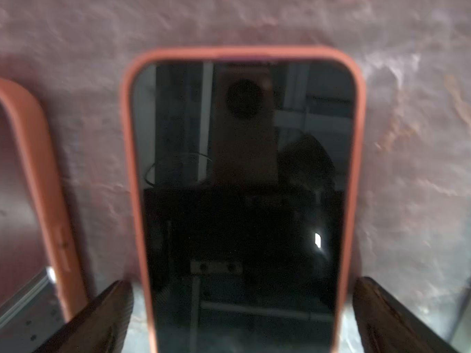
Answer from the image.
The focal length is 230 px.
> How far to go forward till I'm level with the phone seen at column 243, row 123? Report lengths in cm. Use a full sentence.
In the pointing direction, the distance still to close between the jaws and the phone seen at column 243, row 123 is 1.3 cm.
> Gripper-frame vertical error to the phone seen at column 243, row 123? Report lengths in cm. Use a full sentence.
The TCP, moving up or down in the gripper's own frame to center on the phone seen at column 243, row 123, needs to go 6.2 cm up.
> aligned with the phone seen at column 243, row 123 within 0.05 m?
No
